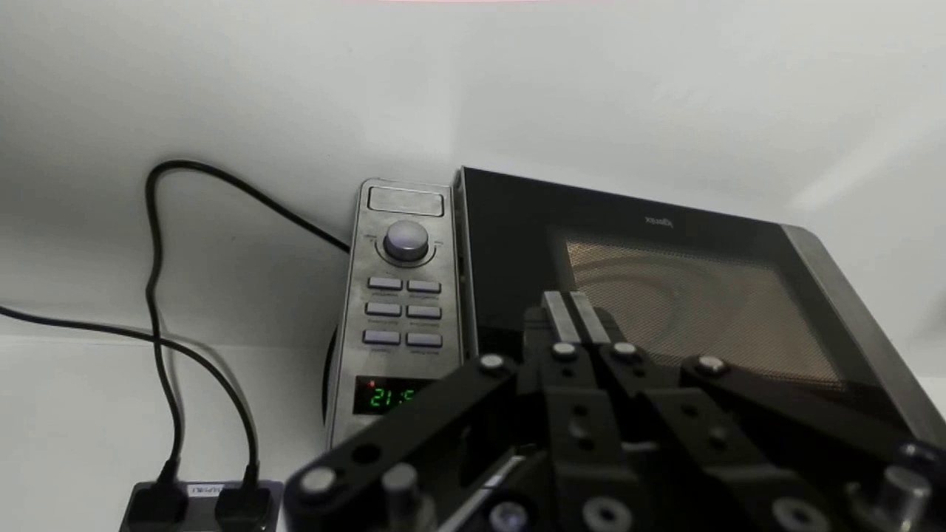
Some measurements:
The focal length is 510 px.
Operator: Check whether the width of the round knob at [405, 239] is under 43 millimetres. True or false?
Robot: True
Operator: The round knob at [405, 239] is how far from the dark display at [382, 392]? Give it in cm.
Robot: About 11.6 centimetres
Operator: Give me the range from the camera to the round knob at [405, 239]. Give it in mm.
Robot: About 365 millimetres
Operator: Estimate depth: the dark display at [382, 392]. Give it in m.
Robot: About 0.299 metres
